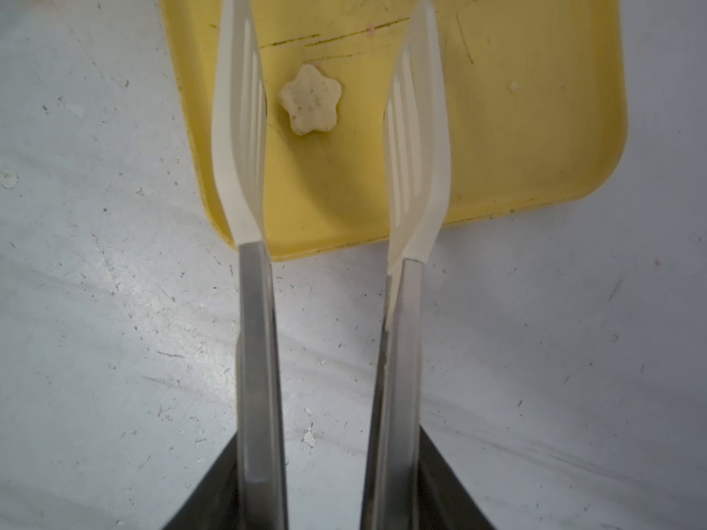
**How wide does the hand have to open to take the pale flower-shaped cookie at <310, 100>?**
3.0 cm

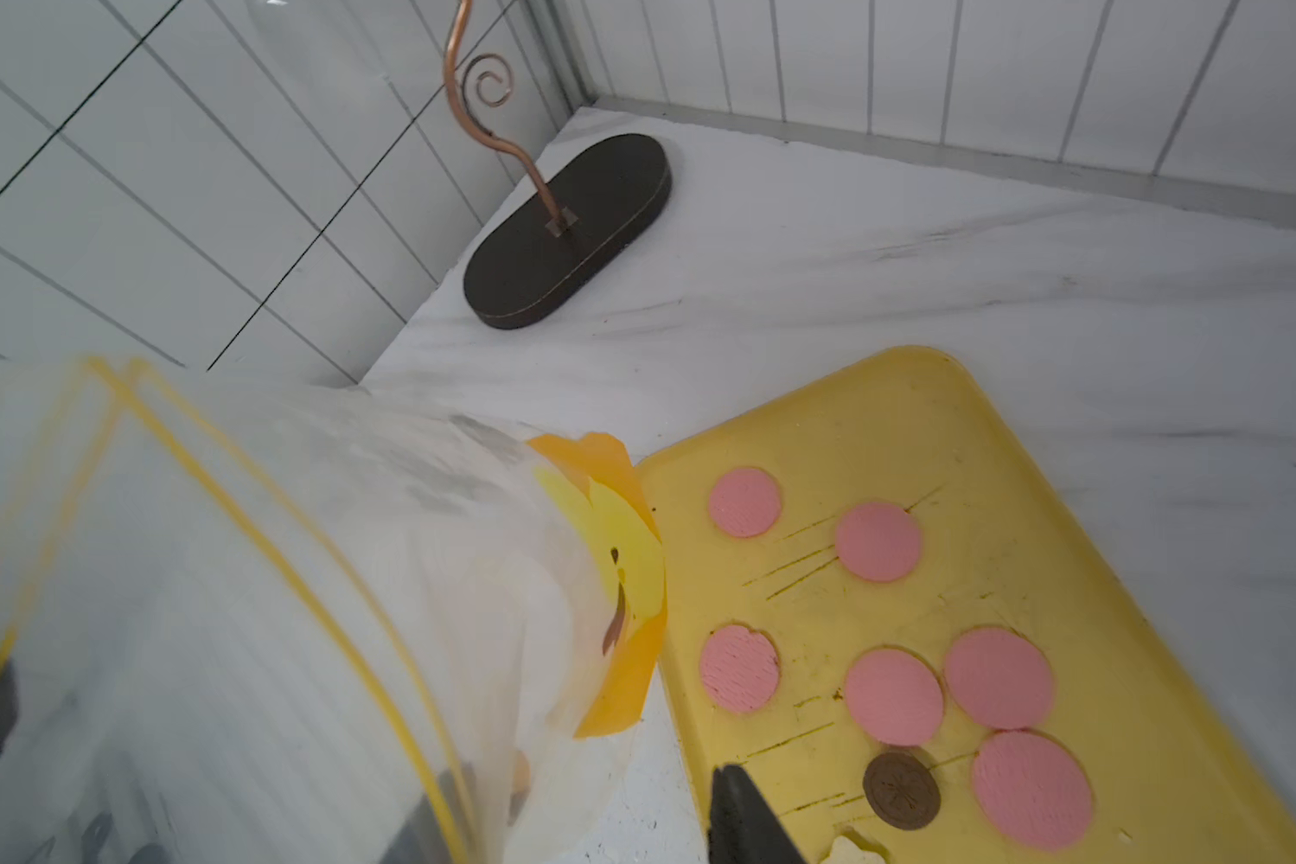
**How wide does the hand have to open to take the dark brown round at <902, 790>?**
3.1 cm

